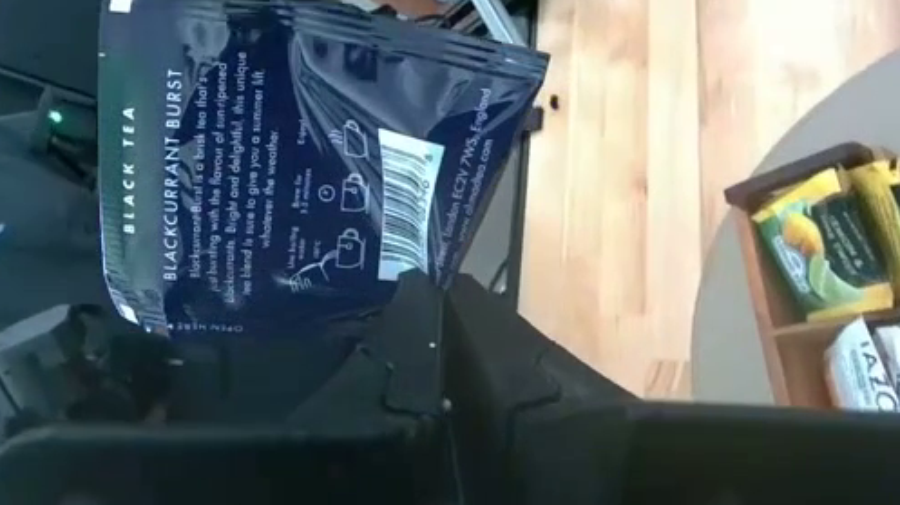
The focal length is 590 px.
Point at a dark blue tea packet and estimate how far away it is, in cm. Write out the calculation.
Location: (310, 122)
Endpoints: (99, 154), (489, 191)
Apparent size = √((489 − 99)² + (191 − 154)²) = 392 px
Physical size ≈ 7.8 cm
Distance = focal length × physical size / apparent size = 590 × 7.8 / 392 = 11.7 cm
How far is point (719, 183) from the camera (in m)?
0.419
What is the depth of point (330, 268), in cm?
12.1
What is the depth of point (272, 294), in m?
0.121
